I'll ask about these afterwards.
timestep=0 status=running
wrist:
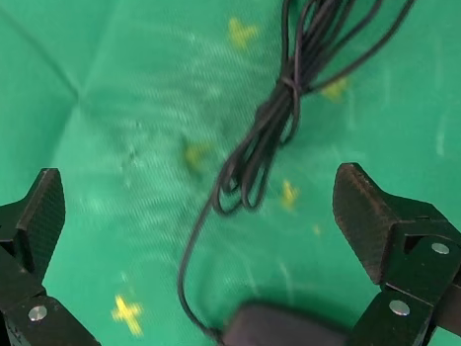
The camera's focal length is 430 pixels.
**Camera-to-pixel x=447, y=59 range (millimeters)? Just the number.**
232

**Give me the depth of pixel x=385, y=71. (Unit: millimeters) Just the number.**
234

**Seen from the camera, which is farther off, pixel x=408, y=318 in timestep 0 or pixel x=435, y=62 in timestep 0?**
pixel x=435, y=62 in timestep 0

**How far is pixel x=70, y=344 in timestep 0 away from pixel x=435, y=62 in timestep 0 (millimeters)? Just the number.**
224

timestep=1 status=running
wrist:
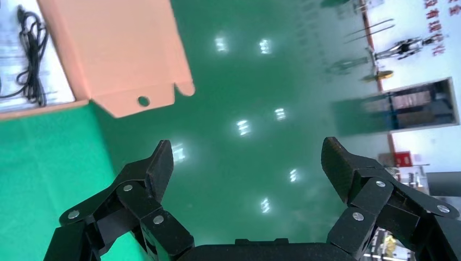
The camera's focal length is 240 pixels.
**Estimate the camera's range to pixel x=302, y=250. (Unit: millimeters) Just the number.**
68

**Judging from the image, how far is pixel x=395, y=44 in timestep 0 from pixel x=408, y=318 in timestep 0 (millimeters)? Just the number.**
179

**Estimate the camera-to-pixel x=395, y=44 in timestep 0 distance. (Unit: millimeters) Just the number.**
228

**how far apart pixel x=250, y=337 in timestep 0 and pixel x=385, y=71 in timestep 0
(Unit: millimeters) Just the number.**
161

